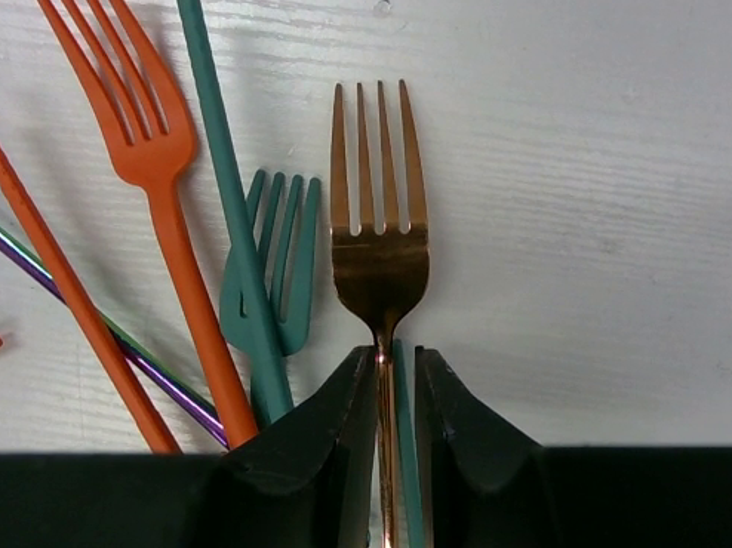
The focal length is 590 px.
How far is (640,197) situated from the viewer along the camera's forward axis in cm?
14.9

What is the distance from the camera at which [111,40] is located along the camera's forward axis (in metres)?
0.14

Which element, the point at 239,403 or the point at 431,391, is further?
the point at 239,403

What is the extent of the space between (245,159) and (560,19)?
0.09 metres

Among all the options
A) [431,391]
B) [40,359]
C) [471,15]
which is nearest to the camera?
[431,391]

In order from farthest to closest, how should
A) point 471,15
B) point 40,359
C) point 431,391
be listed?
1. point 40,359
2. point 471,15
3. point 431,391

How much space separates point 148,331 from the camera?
0.536 ft

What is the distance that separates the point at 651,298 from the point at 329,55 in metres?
0.11

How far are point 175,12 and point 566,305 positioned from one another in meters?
0.12

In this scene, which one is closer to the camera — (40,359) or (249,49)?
(249,49)

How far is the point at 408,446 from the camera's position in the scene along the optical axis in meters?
0.16

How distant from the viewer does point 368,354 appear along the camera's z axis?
138 millimetres

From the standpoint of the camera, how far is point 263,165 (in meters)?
0.15

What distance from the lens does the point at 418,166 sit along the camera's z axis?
14.7 cm

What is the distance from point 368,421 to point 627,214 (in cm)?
8.6

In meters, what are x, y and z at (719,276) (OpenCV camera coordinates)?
(0.096, 0.001, 0.153)

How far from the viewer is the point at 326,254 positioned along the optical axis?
0.16 m

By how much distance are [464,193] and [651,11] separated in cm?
6.3

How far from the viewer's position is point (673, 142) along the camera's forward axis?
0.479 ft

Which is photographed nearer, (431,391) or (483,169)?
(431,391)

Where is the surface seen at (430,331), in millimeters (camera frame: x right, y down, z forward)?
(18, 16, 160)

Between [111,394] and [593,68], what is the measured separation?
15.7 cm

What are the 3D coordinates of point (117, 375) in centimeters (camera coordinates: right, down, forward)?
(-6.5, 2.7, 15.5)
